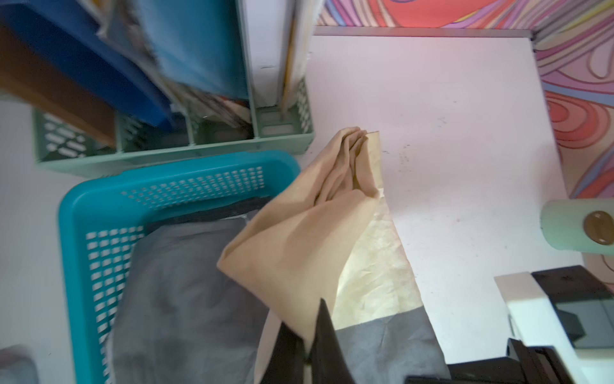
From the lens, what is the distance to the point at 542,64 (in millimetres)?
561

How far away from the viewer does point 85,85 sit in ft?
0.66

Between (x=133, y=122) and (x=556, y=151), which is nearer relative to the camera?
(x=133, y=122)

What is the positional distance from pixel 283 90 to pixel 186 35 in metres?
0.16

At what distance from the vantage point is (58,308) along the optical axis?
0.29m

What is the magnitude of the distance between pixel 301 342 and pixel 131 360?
267 millimetres

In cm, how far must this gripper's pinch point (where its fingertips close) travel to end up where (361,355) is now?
13.6

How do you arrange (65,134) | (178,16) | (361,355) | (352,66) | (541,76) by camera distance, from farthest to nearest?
(541,76) > (352,66) > (65,134) > (361,355) > (178,16)

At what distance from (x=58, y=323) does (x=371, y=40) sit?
0.68 metres

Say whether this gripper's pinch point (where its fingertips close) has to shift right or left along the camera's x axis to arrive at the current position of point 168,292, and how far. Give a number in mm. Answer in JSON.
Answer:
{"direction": "left", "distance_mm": 162}

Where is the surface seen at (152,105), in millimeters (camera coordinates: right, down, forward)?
(-198, -99, 273)

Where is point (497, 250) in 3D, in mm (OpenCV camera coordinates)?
(397, 119, 447)

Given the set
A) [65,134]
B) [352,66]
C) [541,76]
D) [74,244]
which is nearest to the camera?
[74,244]

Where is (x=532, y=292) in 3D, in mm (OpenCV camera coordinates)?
(158, 68, 149)

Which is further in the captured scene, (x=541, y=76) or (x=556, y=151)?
(x=541, y=76)

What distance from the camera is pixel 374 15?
44.1 cm

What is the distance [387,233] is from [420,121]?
33.7 cm

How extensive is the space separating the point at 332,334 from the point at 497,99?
0.65 m

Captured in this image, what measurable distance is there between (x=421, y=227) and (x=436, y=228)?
0.03m

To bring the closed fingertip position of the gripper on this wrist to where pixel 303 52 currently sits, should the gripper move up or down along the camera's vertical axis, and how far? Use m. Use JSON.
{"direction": "up", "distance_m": 0.193}

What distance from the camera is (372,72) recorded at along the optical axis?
43.4 centimetres

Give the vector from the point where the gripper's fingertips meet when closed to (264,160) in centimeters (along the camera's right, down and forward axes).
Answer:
(-5.3, -8.4, 17.1)

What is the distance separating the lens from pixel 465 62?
0.49m

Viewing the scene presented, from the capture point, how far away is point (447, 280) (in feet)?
1.37

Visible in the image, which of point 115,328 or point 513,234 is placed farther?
point 513,234

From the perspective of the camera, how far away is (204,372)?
249 mm

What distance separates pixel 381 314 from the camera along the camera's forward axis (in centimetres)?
19.2
